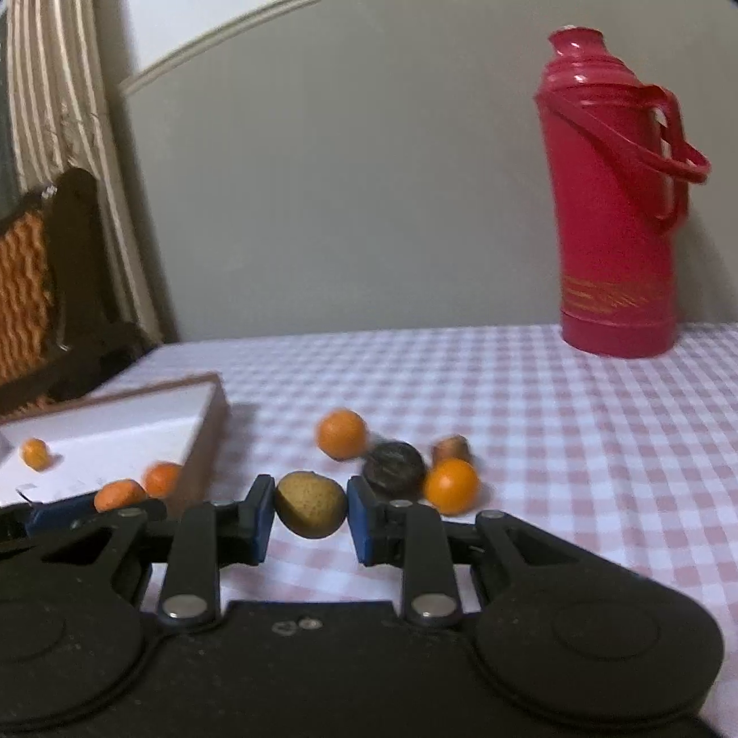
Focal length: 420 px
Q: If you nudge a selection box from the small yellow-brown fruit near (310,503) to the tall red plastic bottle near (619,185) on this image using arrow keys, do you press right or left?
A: right
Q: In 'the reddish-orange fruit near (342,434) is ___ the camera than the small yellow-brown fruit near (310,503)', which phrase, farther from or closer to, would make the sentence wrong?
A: closer to
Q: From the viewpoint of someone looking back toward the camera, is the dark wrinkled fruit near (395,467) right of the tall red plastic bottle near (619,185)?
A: yes
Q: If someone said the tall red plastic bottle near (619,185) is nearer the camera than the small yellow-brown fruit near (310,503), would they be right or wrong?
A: wrong
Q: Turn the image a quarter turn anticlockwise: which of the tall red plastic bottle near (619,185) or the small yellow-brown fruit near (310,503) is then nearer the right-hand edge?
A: the small yellow-brown fruit
